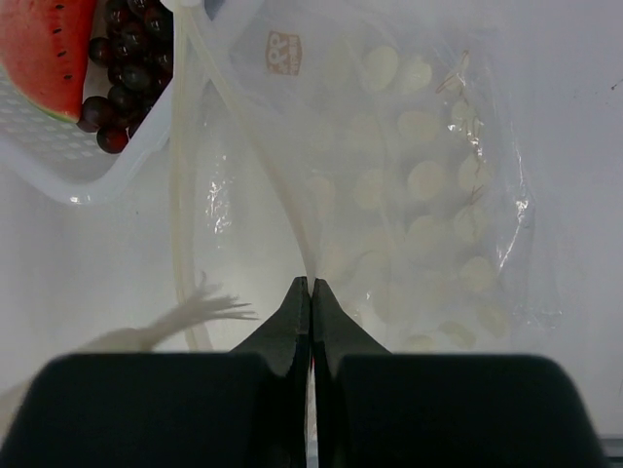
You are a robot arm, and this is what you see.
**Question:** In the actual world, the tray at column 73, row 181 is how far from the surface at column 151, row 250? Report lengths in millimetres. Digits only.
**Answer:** 116

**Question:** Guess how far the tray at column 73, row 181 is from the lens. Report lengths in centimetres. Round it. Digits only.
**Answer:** 23

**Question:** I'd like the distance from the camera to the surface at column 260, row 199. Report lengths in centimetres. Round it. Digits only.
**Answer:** 32

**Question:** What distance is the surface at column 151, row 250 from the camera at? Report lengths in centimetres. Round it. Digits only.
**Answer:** 33

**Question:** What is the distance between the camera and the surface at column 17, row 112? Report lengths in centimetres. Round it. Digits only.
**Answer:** 25

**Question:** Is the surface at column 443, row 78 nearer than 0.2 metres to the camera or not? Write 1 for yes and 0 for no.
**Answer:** 0

